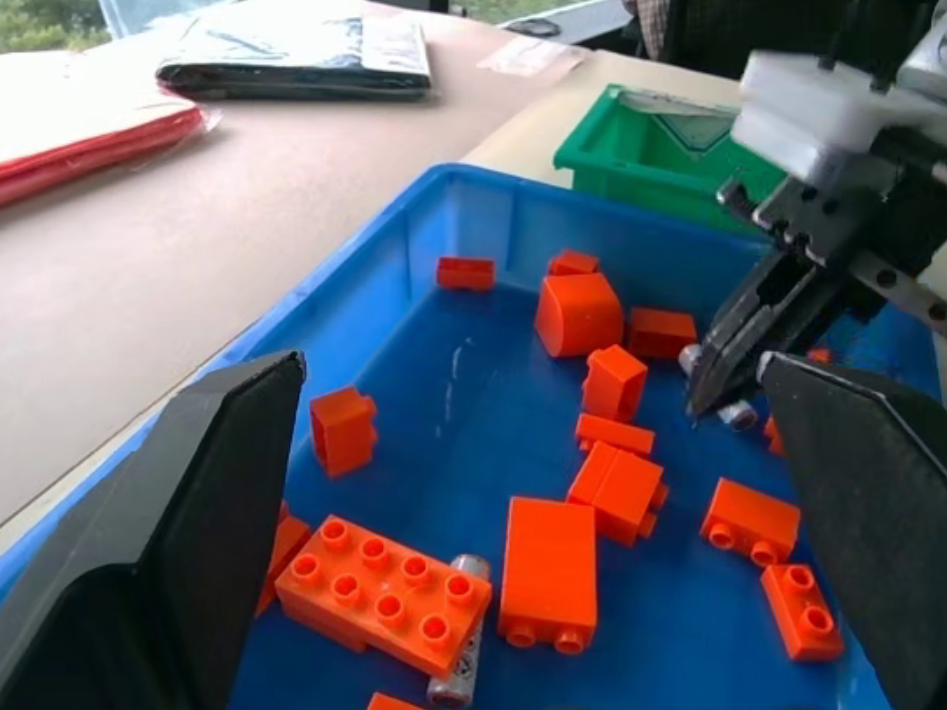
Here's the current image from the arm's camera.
Compute the depth of the slim silvery metal battery at <452, 693> in camera coordinates. Answer in cm. Roughly is fine. Say it as you would aloud.
eighteen centimetres
Compute the depth of the small orange toy brick at <802, 618> in camera coordinates. Answer in cm. Roughly is fine. Say it as you would aloud.
twenty centimetres
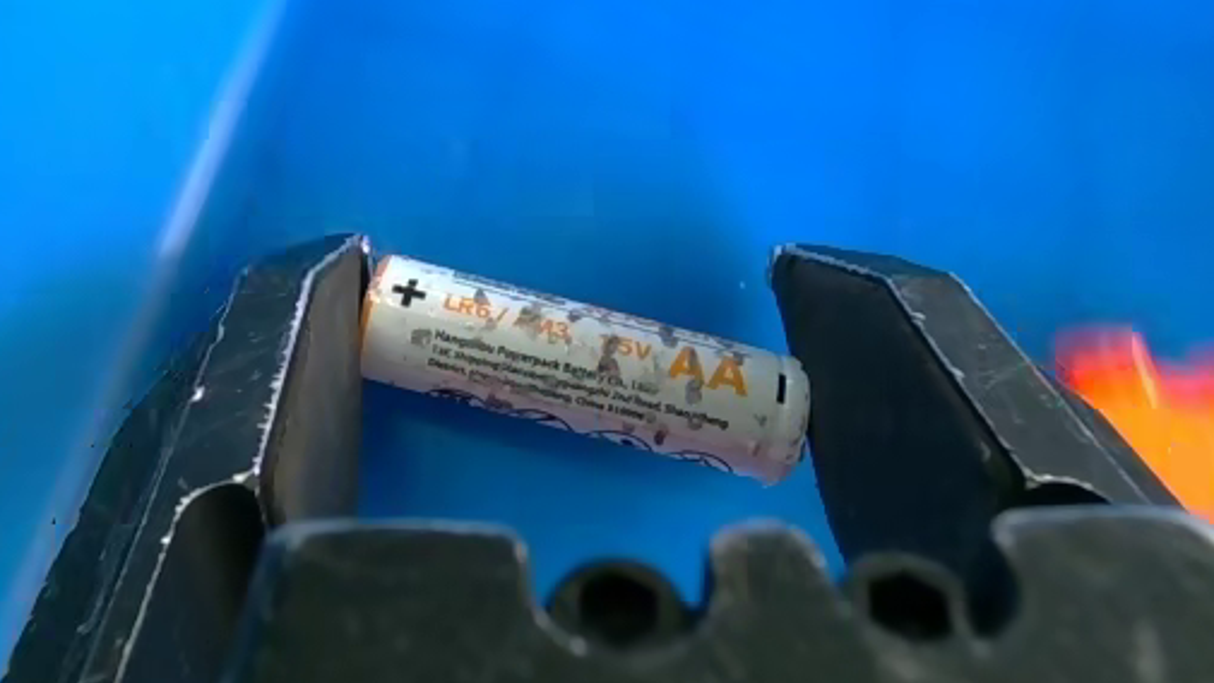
Compute the depth of the battery in camera coordinates. Answer in cm. Roughly is fine. Say it as you would aloud.
ten centimetres
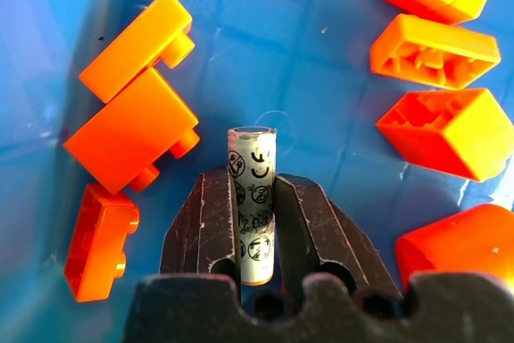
Compute the depth of the small orange toy brick at <109, 216> in camera coordinates. Answer in cm. Roughly is fine. Say it as you would aloud.
ten centimetres
